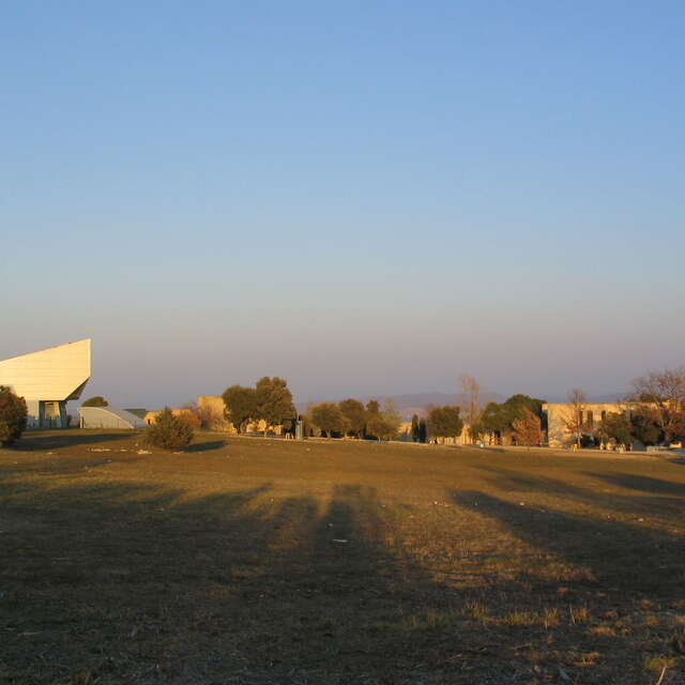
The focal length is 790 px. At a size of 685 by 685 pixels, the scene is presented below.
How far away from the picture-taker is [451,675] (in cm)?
530

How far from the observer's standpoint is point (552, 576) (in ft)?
33.0

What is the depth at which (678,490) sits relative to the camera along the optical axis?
95.0 feet

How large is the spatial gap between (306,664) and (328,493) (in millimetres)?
16445

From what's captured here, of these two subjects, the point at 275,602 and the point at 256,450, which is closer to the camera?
the point at 275,602

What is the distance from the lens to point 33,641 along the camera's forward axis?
603cm

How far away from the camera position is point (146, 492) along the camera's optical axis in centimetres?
1911

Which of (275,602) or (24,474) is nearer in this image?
(275,602)

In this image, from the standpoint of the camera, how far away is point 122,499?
17.3m

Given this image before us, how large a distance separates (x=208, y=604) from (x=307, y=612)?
3.38 ft

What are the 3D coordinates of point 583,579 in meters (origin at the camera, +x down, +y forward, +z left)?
(2.98, 9.87, -3.03)

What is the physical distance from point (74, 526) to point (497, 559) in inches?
268

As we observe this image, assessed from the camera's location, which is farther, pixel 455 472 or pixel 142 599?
pixel 455 472

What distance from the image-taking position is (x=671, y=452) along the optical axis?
218 ft

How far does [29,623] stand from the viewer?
659 centimetres

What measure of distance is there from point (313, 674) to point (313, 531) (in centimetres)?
879

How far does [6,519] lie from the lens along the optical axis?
13.2 metres

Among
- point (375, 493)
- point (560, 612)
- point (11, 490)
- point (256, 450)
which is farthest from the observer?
point (256, 450)

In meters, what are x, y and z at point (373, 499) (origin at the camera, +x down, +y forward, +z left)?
(4.17, 20.89, -0.81)

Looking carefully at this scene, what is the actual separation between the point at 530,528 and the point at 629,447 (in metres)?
69.4

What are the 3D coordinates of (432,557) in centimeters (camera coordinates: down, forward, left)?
(313, 1146, -132)

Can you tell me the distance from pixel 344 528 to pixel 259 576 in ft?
17.7

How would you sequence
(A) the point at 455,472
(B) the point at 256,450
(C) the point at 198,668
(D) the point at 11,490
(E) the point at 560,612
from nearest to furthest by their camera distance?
(C) the point at 198,668, (E) the point at 560,612, (D) the point at 11,490, (A) the point at 455,472, (B) the point at 256,450
